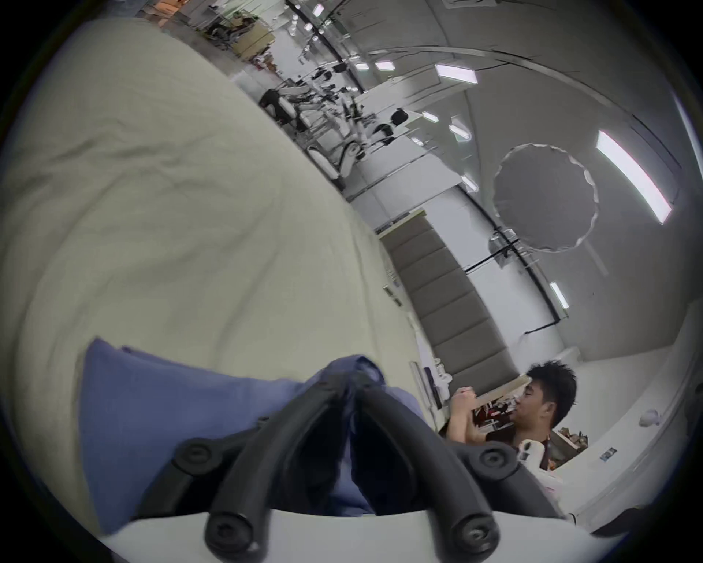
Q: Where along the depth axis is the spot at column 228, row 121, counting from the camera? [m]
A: The spot at column 228, row 121 sits about 0.313m away.
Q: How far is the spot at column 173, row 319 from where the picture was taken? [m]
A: 0.108m or so.
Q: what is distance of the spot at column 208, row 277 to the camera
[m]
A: Roughly 0.154m from the viewpoint.
